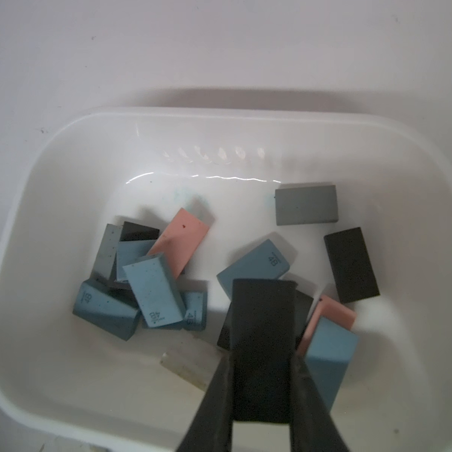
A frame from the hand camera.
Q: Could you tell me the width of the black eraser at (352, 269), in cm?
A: It measures about 2.7 cm.
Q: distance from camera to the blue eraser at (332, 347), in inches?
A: The camera is 6.2 in from the blue eraser at (332, 347).
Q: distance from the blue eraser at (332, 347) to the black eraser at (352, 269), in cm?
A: About 5.0 cm, straight-line.
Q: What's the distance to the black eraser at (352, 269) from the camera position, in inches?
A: Estimated at 6.9 in.
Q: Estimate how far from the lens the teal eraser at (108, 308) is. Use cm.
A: That's 18.0 cm.
